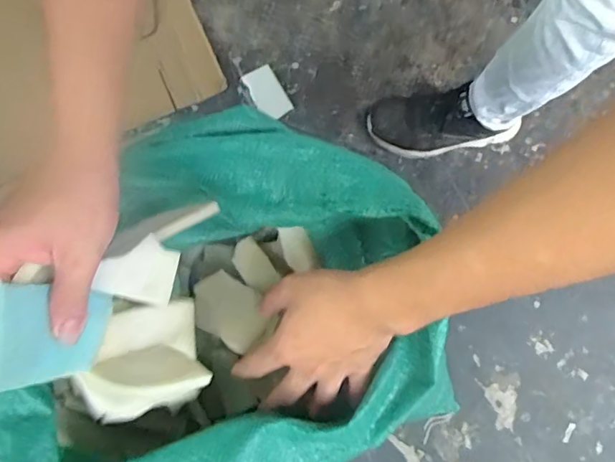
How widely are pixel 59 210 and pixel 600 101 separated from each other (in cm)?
102.9

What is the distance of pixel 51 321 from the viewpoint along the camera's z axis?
0.354 metres

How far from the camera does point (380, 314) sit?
35.3 cm

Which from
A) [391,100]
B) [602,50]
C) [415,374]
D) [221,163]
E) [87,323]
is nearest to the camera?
[87,323]

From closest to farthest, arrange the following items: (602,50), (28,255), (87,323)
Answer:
(28,255) → (87,323) → (602,50)

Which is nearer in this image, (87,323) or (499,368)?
(87,323)

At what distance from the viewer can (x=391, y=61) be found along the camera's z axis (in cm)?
102.2

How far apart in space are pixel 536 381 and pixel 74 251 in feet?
2.707

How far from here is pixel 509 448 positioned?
2.867 ft

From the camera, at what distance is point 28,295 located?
343 millimetres

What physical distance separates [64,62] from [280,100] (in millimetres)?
723

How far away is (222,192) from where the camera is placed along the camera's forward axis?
0.489 metres

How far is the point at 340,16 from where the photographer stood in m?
1.048

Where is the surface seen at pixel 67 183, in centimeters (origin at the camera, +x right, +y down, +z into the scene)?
(-15.9, -3.1, 33.4)

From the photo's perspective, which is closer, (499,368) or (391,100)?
(499,368)

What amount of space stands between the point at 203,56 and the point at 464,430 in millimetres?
848

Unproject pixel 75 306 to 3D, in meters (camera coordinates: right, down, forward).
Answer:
(-0.164, 0.054, 0.359)

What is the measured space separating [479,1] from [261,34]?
0.458 metres

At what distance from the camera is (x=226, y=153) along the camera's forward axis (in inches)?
18.53

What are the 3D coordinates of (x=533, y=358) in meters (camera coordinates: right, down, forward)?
(0.404, 0.227, 0.903)

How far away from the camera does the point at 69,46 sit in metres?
0.306

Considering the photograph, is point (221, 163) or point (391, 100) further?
point (391, 100)

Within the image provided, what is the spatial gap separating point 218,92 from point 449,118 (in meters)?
0.451
